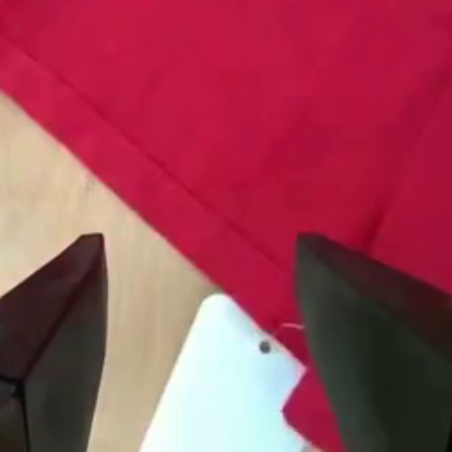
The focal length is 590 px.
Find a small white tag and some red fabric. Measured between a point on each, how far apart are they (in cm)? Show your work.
Small white tag: at (220, 440), depth: about 15.3 cm
Red fabric: at (357, 36), depth: about 15.2 cm
Offset in the image plane: about 11.2 cm
Depth offset = 15.3 - 15.2 = 0.1 cm
Distance = sqrt(offset in the image plane^2 + depth offset^2) = sqrt(11.2^2 + 0.1^2) = 11.2 cm
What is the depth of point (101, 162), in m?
0.17
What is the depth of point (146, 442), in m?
0.16
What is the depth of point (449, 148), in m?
0.14
